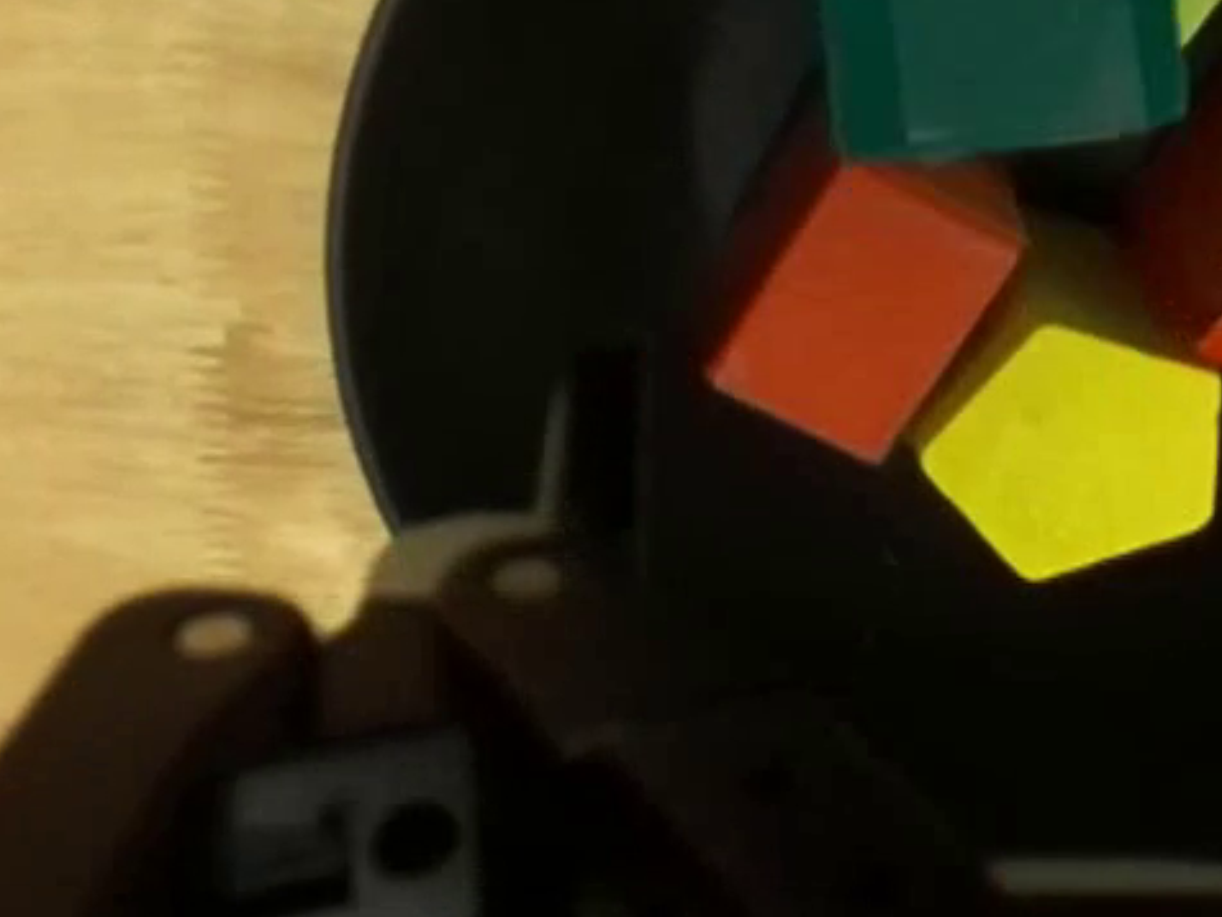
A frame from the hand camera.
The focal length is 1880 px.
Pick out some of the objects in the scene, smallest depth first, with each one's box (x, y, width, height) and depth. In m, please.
- red block: [709, 123, 315, 339]; 0.238 m
- yellow block: [911, 216, 311, 365]; 0.243 m

